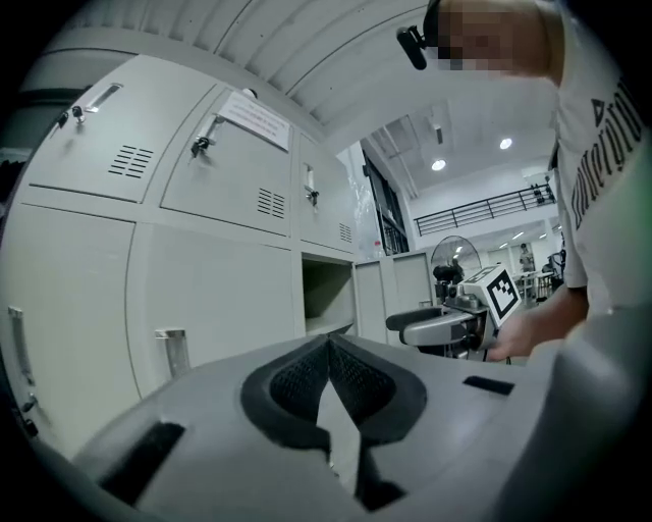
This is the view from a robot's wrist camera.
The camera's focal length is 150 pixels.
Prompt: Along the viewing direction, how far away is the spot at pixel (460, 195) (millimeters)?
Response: 4270mm

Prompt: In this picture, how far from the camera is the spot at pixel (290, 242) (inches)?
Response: 13.9in

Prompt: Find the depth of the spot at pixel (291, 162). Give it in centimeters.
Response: 40.2cm

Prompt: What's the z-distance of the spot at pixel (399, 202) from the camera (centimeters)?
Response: 499.3cm

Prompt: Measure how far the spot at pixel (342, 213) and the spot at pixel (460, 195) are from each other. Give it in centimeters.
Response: 642.8cm

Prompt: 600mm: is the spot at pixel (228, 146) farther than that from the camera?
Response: No

